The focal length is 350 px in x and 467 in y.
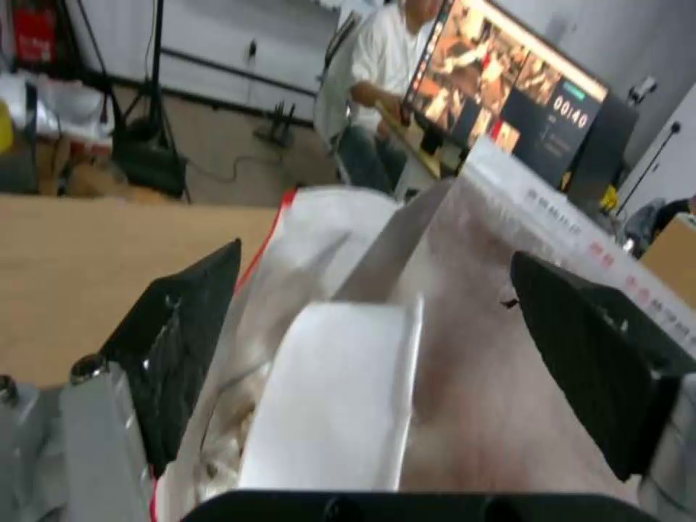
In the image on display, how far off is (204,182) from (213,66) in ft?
2.69

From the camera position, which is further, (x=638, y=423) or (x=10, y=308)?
(x=10, y=308)

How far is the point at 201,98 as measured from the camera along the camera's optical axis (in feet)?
8.76

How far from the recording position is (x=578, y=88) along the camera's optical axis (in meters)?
1.22

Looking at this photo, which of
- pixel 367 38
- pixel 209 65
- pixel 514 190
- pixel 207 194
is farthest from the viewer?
pixel 209 65

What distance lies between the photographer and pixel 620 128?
5.352 ft

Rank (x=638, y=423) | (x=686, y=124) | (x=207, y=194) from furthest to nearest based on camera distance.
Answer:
(x=686, y=124) → (x=207, y=194) → (x=638, y=423)

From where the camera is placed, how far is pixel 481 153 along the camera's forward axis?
32.6cm

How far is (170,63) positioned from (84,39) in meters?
0.49

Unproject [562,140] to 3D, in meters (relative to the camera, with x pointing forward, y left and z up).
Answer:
(1.256, -0.777, 0.327)

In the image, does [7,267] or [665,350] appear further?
[7,267]

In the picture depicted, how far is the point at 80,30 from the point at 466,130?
2.29 metres

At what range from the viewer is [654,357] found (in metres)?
0.07

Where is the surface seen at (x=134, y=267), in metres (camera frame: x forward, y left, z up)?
(0.507, 0.310, -0.006)

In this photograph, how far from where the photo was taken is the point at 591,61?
4407 millimetres

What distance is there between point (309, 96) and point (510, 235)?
2984 millimetres

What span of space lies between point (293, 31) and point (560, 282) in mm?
3009

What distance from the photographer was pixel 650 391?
7.2 cm

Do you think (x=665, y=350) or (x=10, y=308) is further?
(x=10, y=308)

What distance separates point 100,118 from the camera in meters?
1.53

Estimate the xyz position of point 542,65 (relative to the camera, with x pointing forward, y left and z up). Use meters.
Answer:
(1.225, -0.687, 0.517)

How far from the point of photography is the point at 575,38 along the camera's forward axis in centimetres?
411.7
